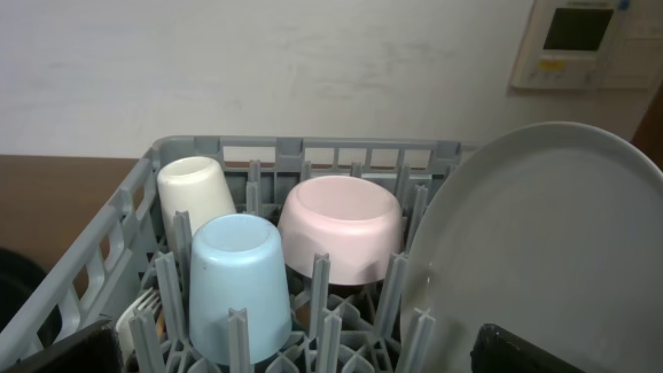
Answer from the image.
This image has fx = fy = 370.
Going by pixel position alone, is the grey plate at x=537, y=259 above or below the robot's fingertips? Above
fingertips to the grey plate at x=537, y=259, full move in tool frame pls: 13.2 cm right; 4.0 cm down; 10.2 cm forward
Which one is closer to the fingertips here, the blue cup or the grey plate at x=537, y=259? The blue cup
